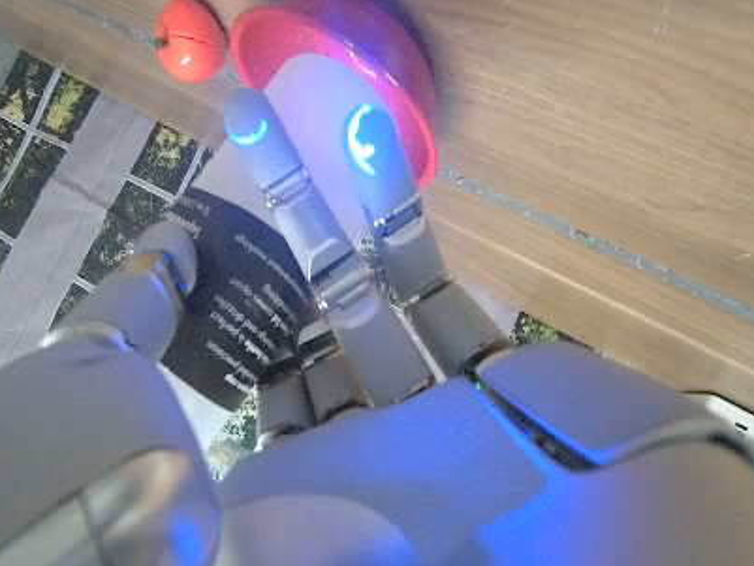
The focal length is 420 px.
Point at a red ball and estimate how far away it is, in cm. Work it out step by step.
Location: (190, 34)
Edge pixels: (159, 56), (219, 22)
Span in the image = √((219 − 159)² + (56 − 22)²) = 69 px
True span ≈ 5.7 cm
Distance = focal length × true span / span in the image = 420 × 5.7 / 69 = 34.7 cm
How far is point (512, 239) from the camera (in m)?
0.428
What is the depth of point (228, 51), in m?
0.411
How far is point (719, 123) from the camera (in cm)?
20.8
